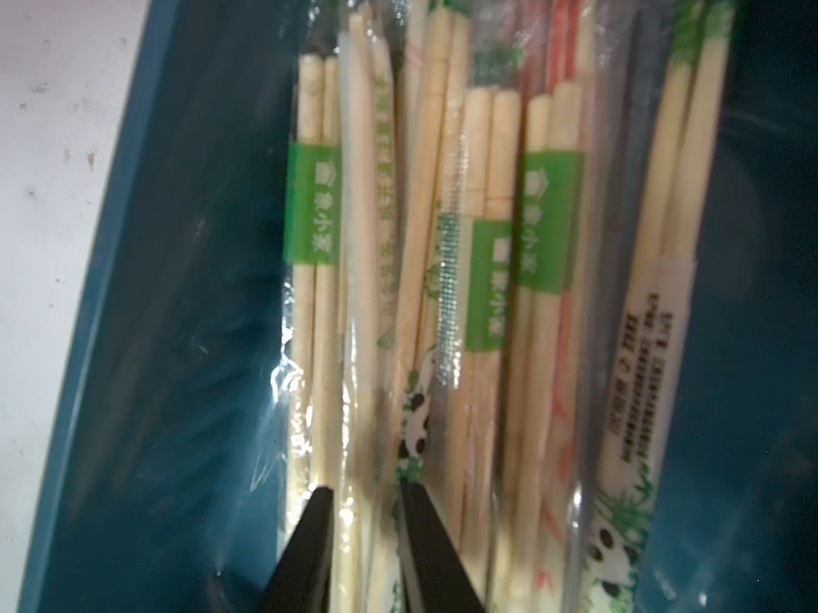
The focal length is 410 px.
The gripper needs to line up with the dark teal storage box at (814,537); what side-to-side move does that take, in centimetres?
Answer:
10.4 centimetres to the right
